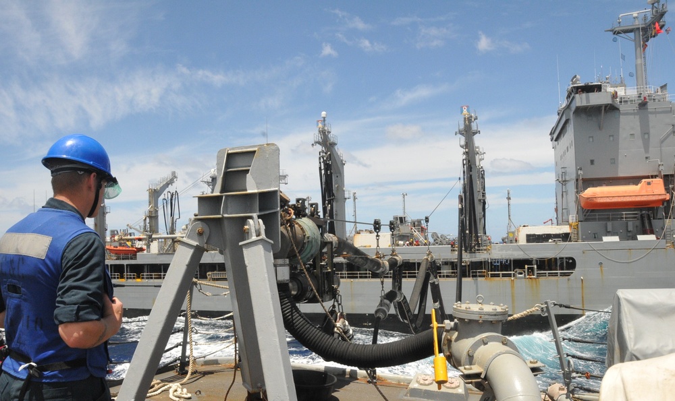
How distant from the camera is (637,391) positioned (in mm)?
2004

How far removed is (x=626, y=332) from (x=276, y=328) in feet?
9.38

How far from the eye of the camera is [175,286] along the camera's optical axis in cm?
266

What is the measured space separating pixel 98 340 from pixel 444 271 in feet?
68.0

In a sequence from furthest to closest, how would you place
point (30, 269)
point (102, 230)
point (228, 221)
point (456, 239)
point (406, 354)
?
1. point (456, 239)
2. point (102, 230)
3. point (406, 354)
4. point (228, 221)
5. point (30, 269)

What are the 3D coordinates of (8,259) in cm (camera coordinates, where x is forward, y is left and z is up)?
(181, 128, -23)

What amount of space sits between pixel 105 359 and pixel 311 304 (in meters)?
19.6

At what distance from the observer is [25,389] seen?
175 centimetres

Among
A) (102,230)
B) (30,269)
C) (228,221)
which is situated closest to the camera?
(30,269)

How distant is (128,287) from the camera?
2605cm

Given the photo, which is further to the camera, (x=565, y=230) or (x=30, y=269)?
(x=565, y=230)

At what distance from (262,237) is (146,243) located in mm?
30857

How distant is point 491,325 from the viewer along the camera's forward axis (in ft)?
9.75

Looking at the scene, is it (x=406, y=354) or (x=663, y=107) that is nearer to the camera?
(x=406, y=354)

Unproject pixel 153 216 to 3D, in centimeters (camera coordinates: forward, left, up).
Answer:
(3206, 1263, -111)

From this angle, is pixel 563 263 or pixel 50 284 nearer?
pixel 50 284

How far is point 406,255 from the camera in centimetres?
2175

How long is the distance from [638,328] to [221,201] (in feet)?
10.8

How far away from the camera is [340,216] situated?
30.2 meters

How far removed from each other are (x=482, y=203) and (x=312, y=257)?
23818 millimetres

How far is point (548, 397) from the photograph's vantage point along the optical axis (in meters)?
3.87

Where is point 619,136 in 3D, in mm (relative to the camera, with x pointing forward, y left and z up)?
(22859, -13828, 3139)

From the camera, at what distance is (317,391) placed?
430 centimetres
